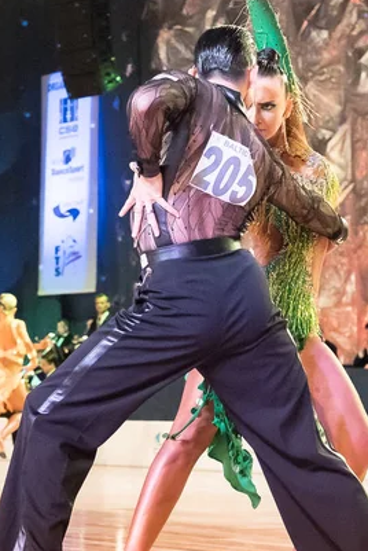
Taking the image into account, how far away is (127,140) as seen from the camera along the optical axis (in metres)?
14.2

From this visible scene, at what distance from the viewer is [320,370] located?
3106 mm

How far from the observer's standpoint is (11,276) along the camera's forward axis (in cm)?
1559

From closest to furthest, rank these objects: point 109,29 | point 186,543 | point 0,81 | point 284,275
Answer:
1. point 284,275
2. point 186,543
3. point 109,29
4. point 0,81

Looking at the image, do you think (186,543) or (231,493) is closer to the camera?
(186,543)

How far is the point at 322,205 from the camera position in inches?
115

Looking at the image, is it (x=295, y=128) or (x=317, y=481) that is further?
(x=295, y=128)

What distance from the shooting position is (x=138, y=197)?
8.56 ft

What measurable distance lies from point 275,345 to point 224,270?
21 centimetres

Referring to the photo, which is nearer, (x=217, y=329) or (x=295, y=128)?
(x=217, y=329)

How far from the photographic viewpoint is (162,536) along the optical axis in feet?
16.3

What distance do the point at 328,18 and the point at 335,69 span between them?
0.59m

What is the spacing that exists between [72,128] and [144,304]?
12360mm

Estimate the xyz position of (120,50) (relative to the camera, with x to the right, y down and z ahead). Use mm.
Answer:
(-809, -2852, 14248)

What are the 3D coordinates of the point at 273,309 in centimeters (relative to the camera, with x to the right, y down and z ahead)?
(21, 8, 265)

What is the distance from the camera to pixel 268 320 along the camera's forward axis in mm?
2614

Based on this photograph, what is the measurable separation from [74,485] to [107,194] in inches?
466

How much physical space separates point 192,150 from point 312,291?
79 centimetres

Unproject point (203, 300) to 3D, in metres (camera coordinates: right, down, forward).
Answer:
(0.05, 0.06, 2.55)

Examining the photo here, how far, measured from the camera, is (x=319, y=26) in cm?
1273

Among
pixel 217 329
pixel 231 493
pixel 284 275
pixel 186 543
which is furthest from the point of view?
pixel 231 493

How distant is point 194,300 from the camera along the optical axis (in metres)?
2.55

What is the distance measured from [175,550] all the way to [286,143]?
1936 millimetres
